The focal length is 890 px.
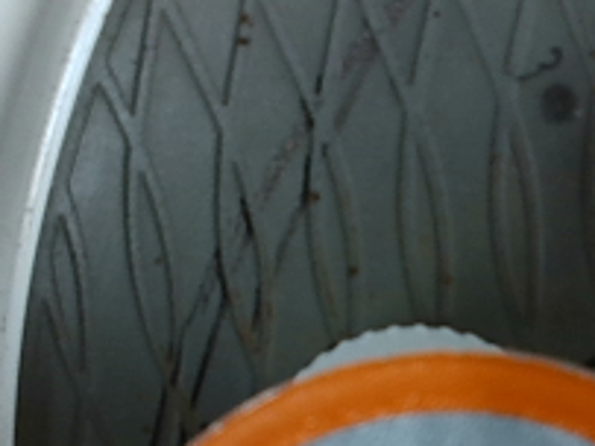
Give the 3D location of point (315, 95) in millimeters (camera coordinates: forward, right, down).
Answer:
(97, 2, -14)

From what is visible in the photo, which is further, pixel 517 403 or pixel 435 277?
pixel 435 277

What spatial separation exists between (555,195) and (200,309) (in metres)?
0.041

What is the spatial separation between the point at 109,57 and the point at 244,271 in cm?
2.7

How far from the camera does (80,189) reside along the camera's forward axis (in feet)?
0.329

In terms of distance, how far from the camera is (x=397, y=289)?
0.099 meters

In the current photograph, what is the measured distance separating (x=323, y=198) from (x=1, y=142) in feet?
0.111

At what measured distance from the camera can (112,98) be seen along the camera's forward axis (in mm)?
99

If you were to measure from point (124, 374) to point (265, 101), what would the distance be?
0.114 feet

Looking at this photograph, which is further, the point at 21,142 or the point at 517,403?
the point at 21,142

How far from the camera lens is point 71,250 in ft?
0.332

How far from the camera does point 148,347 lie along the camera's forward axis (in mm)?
102

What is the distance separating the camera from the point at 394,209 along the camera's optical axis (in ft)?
0.321

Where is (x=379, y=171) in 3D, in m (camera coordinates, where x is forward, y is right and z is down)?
(0.097, 0.009, -0.006)

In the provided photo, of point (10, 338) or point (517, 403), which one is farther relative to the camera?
point (10, 338)

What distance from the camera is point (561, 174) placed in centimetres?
9.6

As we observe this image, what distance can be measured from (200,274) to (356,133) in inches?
0.92

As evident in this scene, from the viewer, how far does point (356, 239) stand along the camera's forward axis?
9.9 centimetres

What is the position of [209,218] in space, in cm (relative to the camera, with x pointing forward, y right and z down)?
(10.0, -1.0, 0.0)

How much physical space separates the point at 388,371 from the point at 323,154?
0.045 m

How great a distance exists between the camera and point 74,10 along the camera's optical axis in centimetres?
9.5
